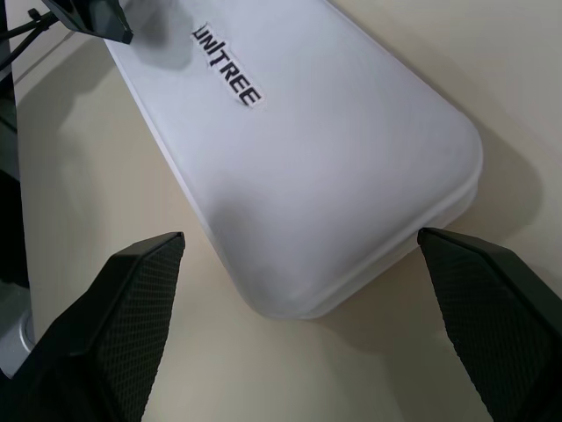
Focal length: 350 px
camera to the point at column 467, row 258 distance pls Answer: Looking through the camera, the point at column 467, row 258 is about 3 inches away.
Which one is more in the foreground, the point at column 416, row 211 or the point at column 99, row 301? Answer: From the camera's viewpoint, the closer of the point at column 416, row 211 and the point at column 99, row 301 is the point at column 99, row 301.
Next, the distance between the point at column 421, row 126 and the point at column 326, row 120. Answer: The 3D distance between the point at column 421, row 126 and the point at column 326, row 120 comes to 1 inch.
